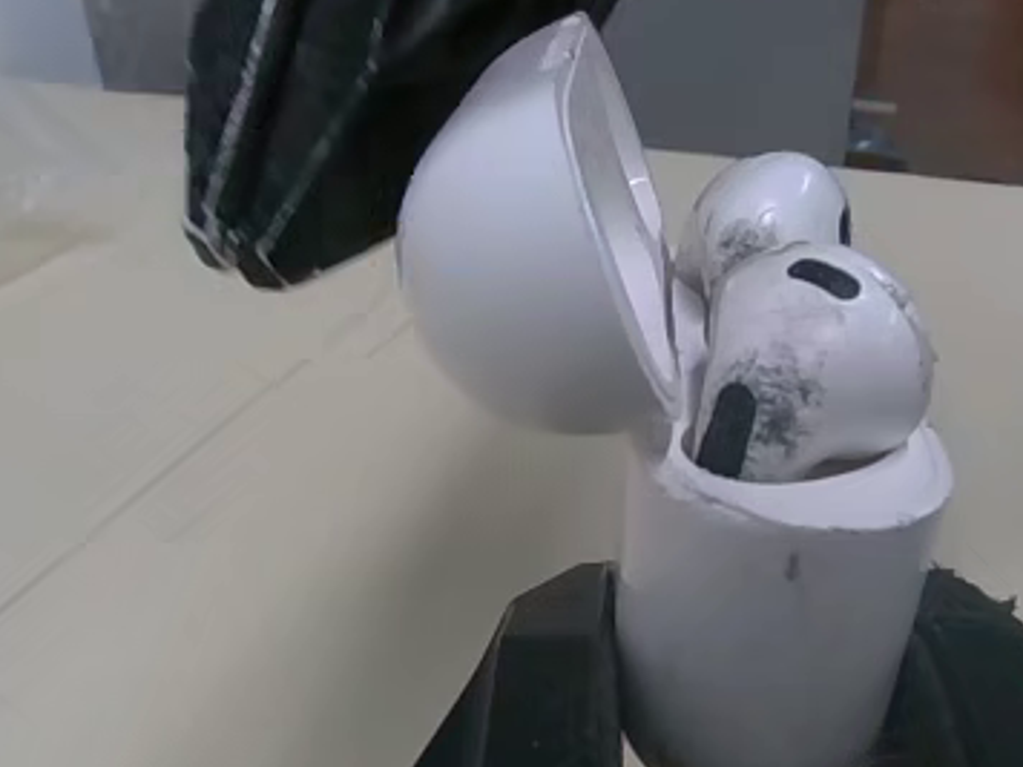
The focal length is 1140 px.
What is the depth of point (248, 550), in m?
0.305
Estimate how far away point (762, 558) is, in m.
0.067
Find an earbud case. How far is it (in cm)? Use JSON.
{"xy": [768, 596], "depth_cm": 6.8}
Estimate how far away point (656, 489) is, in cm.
6.9
